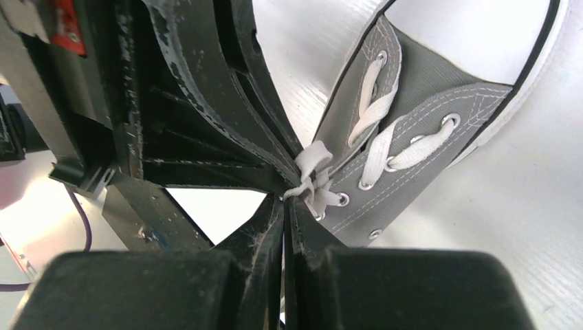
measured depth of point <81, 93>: 7.6 centimetres
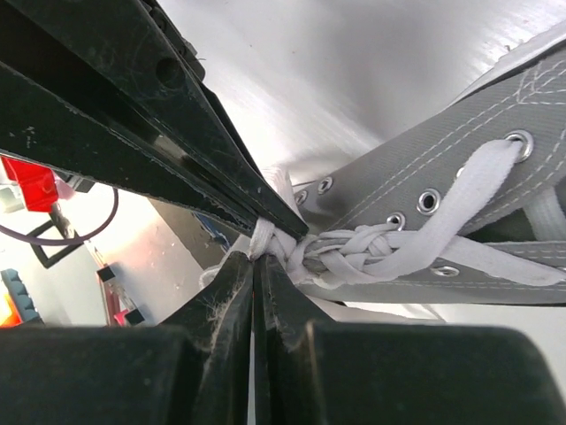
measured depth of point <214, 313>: 8.4 centimetres
